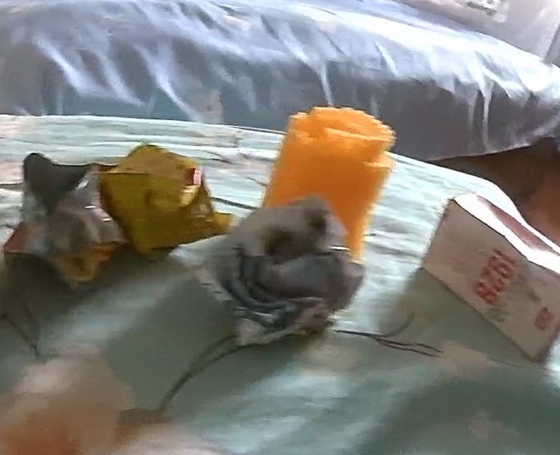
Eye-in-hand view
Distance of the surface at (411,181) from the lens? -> 0.370 m
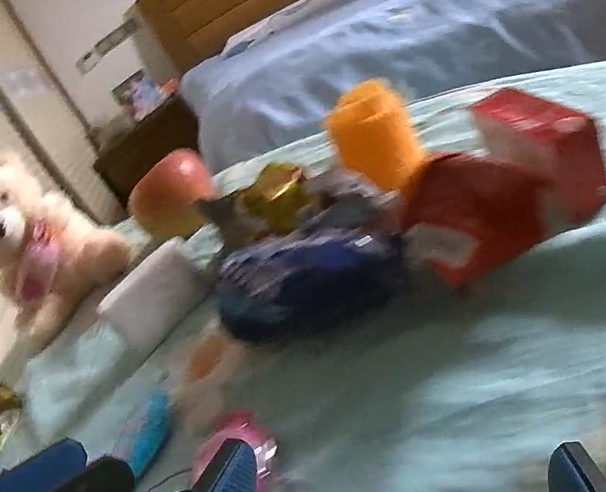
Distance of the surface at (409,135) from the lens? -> 0.286 m
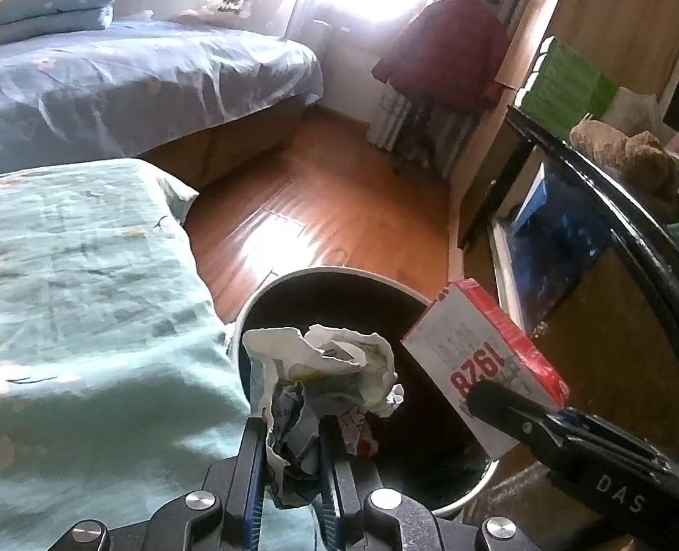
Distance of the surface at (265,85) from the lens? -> 1.110 m
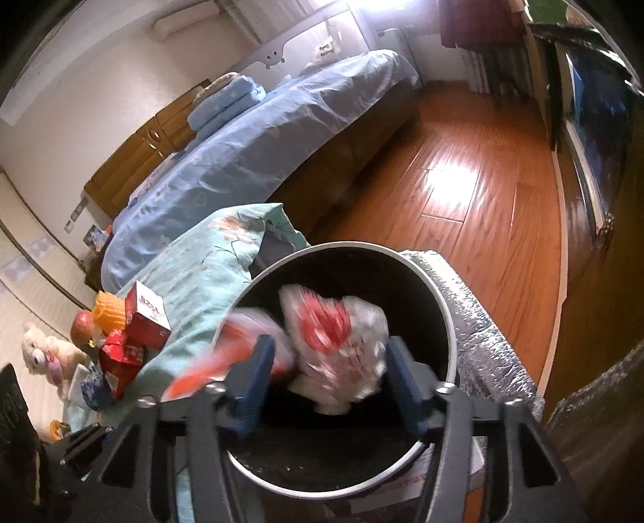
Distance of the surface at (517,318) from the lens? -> 0.492 m
